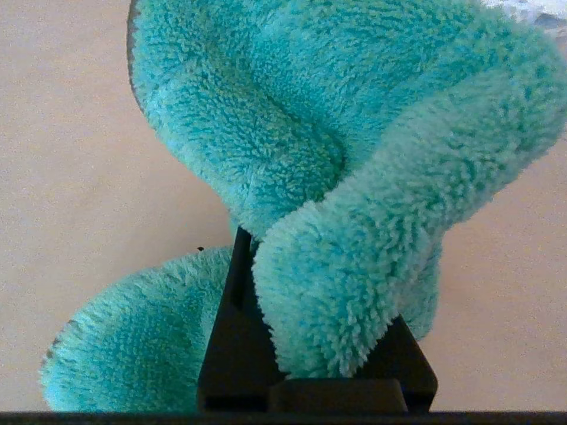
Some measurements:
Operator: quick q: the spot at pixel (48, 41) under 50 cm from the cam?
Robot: Yes.
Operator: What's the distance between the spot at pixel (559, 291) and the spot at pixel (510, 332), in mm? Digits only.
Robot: 51
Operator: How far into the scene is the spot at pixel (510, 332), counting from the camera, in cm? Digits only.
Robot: 20.0
